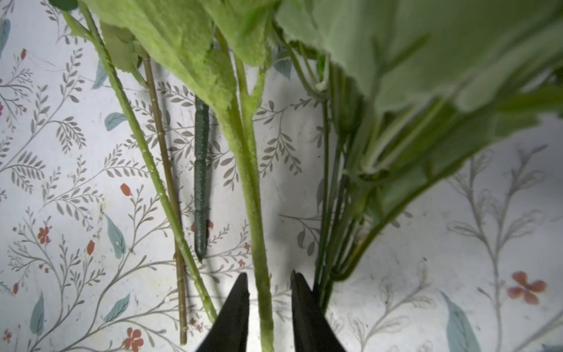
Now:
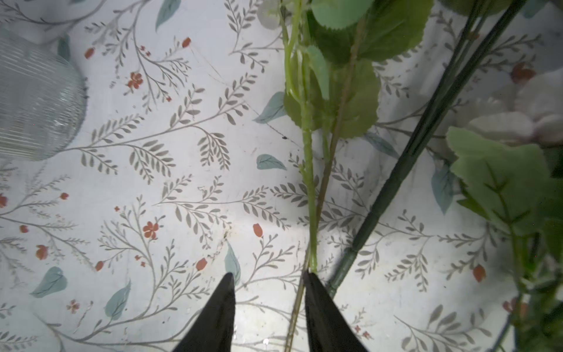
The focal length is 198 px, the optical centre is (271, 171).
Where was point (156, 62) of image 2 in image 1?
[7, 84]
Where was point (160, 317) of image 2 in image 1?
[73, 316]
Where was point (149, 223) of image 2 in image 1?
[40, 229]
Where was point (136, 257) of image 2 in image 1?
[40, 266]
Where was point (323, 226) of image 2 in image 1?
[180, 155]
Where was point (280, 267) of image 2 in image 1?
[156, 216]
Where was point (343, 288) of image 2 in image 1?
[217, 208]
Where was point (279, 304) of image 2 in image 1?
[166, 255]
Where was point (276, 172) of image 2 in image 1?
[124, 125]
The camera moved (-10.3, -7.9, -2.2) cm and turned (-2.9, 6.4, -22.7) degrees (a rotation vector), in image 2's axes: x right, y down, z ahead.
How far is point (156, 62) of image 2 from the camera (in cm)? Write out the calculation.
Same point in image 1: (7, 84)
Lens distortion: small, but non-square pixels can throw off triangulation
Estimated depth ≈ 16.0 cm
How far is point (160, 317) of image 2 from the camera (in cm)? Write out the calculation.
Same point in image 1: (73, 316)
Lens distortion: small, but non-square pixels can throw off triangulation
Estimated depth ≈ 15.2 cm
